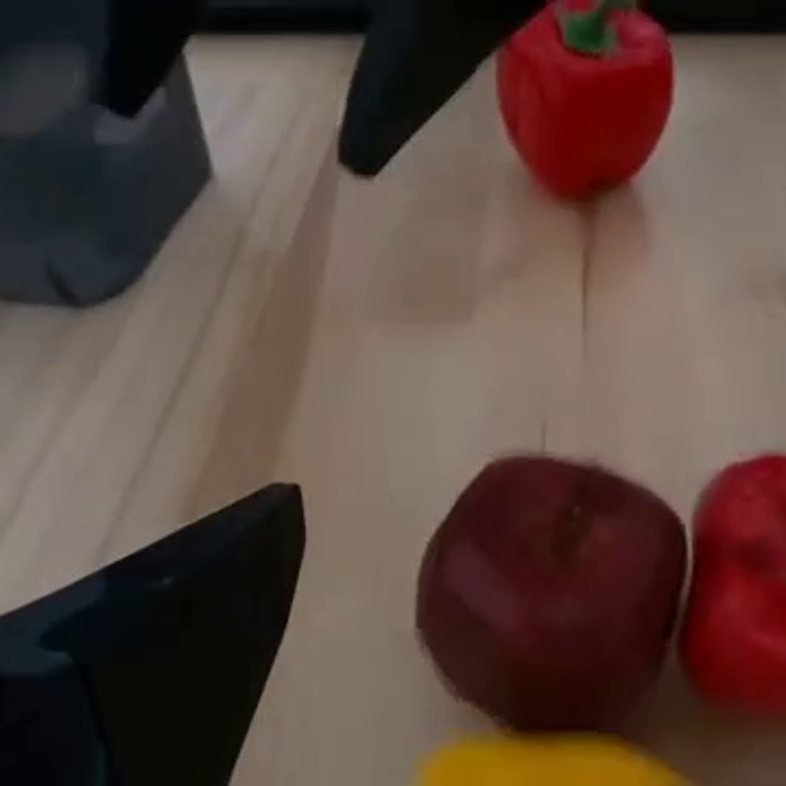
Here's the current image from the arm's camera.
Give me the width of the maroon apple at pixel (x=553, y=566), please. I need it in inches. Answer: It's about 2.3 in across.
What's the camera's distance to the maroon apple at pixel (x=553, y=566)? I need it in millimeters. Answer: Depth: 154 mm.
